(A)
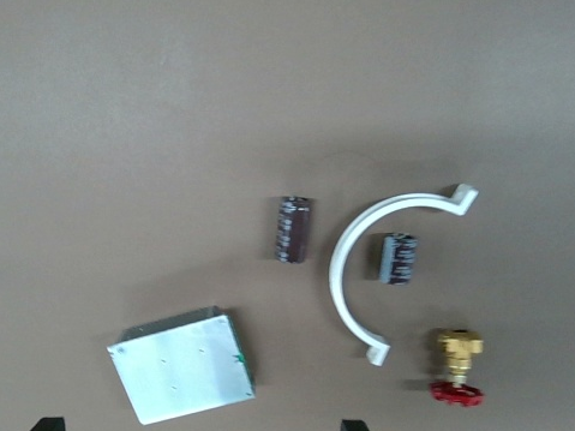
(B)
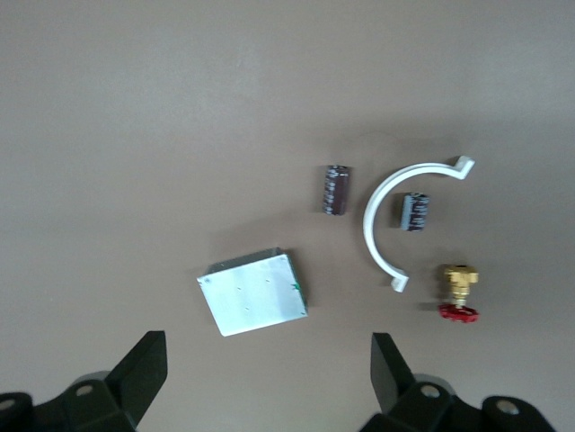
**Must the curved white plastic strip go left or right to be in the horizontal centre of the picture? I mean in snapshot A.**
left

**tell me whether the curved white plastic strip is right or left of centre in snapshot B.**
right

